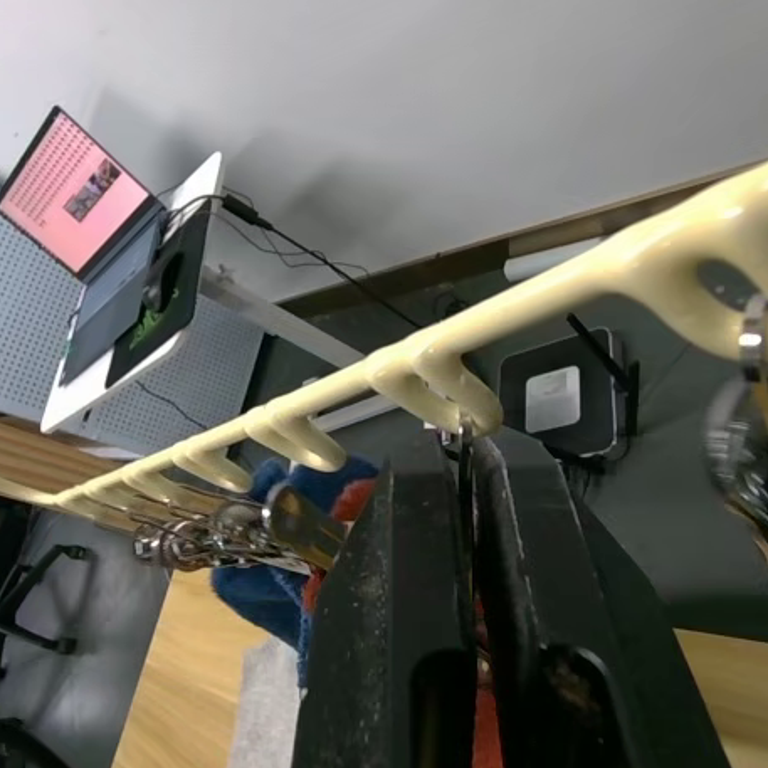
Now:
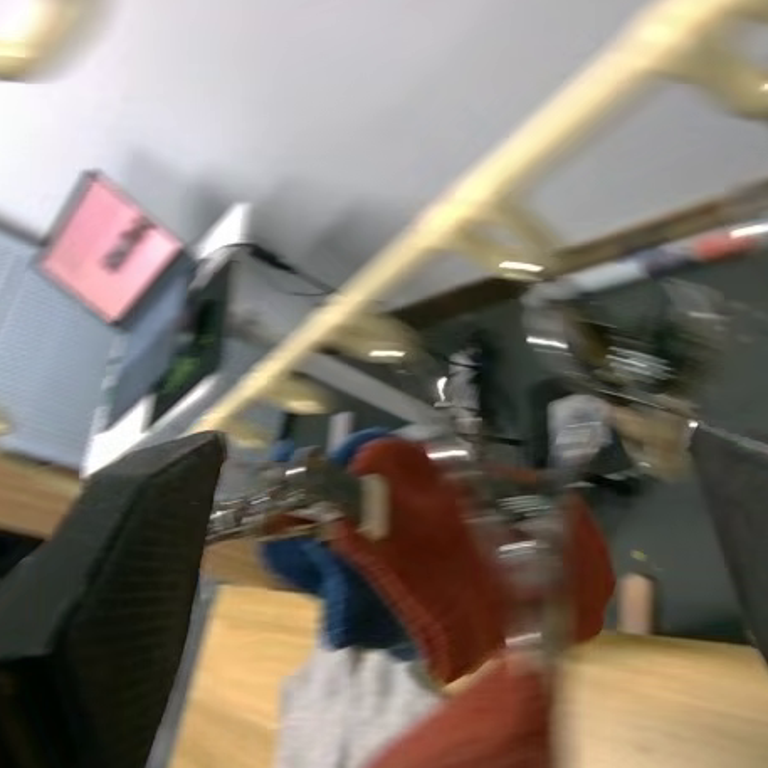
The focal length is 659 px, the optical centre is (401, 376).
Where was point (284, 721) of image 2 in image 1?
[245, 695]
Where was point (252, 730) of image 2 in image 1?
[211, 702]
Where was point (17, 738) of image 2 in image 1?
on the gripper
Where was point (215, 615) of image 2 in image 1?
[176, 582]
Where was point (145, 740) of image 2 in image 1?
on the gripper
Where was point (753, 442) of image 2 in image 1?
on the gripper
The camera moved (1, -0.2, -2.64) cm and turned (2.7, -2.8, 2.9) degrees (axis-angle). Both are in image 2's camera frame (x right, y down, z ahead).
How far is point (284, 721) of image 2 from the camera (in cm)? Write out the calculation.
In image 1: (245, 695)
Lens distortion: small
Corrected for the turn = (245, 695) rotated by (-2.7, 2.8, -2.9) degrees = (293, 738)
Disparity in y = 738 - 721 = 17 px
Pixels from centre = 738 - 376 = 362 px
Depth = (focal length * move down - pixels from centre * move ahead) / disparity = (659 * (-0.2) - 362 * (-2.64)) / 17 = (-131.8 - (-955.68)) / 17 = 823.88 / 17 = 48.5 cm
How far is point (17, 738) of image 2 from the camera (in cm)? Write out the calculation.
In image 1: it moves with the camera, so can't triangulate
Estimated depth ≈ 5.9 cm
